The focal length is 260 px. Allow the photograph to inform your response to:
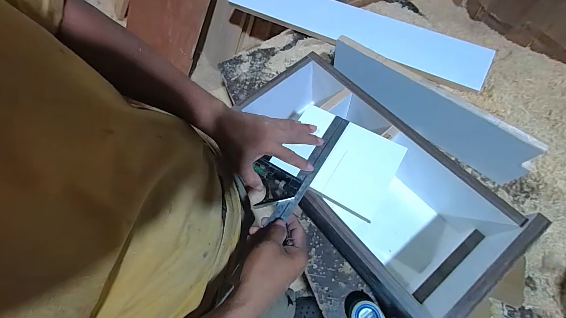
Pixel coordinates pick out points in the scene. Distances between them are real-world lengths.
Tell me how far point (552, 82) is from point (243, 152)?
92.2 cm

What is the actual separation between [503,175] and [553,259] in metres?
0.167

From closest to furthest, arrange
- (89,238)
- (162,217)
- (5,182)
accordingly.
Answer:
1. (5,182)
2. (89,238)
3. (162,217)

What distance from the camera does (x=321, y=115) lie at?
1.461 ft

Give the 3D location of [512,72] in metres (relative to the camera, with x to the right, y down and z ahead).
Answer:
(0.676, -0.255, 0.759)

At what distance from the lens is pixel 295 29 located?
747mm

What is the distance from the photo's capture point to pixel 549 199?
507mm

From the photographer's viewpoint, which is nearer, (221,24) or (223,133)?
(223,133)

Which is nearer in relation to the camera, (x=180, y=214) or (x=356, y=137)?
(x=180, y=214)

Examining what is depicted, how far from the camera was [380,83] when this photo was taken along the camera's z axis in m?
0.531

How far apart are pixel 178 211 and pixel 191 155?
0.238ft

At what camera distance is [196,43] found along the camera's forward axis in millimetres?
1102

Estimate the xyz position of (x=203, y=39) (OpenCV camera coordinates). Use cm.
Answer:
(-33.4, -50.6, 109.0)

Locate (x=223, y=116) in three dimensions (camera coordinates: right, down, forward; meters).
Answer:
(-0.085, -0.060, 0.365)

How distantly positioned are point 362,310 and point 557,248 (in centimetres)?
38.4

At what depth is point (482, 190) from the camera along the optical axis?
0.386 metres

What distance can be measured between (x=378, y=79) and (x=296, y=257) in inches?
15.76

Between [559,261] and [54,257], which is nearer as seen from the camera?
[54,257]

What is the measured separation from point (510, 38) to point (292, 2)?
2.453 ft

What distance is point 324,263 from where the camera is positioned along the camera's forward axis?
0.497 metres

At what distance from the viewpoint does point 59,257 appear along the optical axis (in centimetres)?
16.0

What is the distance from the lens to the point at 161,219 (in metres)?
0.255

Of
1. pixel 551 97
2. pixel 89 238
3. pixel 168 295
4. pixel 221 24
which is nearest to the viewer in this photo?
pixel 89 238
